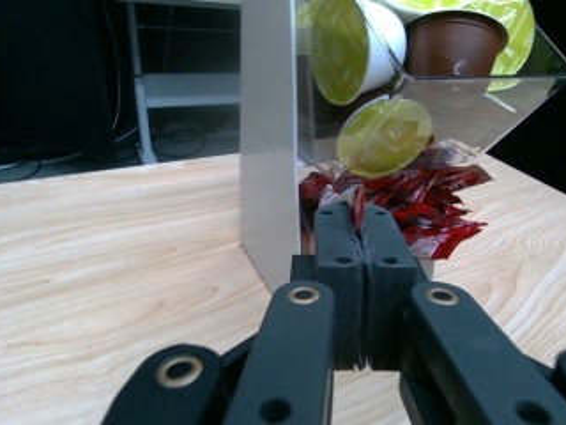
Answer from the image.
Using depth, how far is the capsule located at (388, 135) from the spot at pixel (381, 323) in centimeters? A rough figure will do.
14

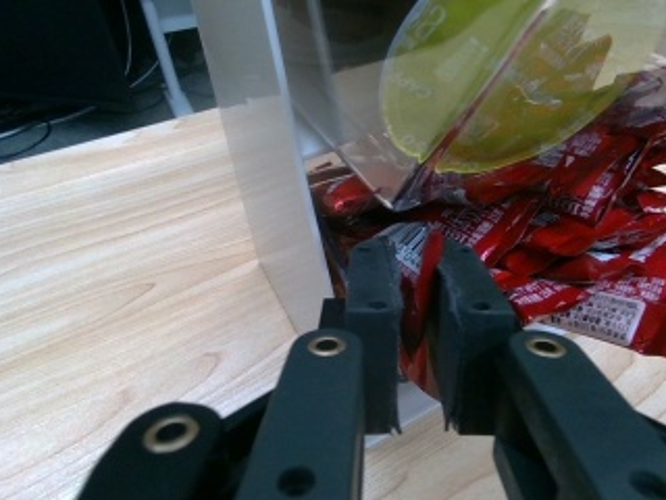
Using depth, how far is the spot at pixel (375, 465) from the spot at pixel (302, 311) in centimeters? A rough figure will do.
7

